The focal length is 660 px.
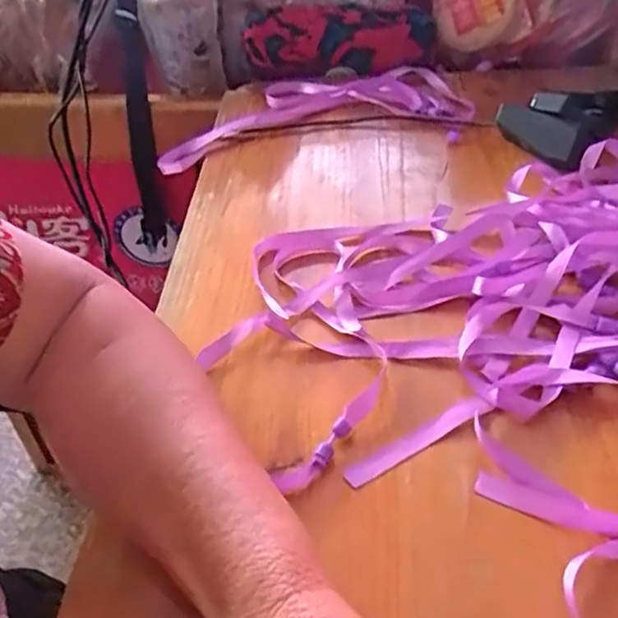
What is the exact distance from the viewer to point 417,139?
0.53 meters

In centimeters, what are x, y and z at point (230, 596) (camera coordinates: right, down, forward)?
(-2.4, 8.6, 19.9)

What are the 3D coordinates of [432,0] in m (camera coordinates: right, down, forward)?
(0.124, -0.309, 0.662)

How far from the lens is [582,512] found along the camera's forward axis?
0.894 feet

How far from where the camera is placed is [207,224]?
47.8 centimetres

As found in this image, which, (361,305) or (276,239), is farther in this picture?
(276,239)

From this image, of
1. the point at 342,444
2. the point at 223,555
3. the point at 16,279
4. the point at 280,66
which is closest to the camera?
the point at 223,555

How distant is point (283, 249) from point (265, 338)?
0.09 metres

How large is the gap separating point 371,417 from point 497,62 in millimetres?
472

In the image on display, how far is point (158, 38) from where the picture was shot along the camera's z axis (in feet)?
2.29

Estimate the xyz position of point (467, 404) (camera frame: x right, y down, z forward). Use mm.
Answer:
(77, 47, 323)

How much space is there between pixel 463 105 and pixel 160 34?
0.33 meters

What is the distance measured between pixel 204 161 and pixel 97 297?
0.27m

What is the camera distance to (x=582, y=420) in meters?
0.32

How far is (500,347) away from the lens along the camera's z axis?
13.43 inches

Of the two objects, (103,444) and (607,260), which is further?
(607,260)

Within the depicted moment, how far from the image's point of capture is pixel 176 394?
0.27m

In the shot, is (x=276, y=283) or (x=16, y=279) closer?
(x=16, y=279)

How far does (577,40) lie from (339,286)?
0.46 metres

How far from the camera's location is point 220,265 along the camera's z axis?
43.2 centimetres

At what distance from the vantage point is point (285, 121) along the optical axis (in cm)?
56.9

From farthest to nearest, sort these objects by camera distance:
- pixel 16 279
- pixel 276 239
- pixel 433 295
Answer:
pixel 276 239 > pixel 433 295 > pixel 16 279

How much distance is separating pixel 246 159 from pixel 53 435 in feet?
1.03
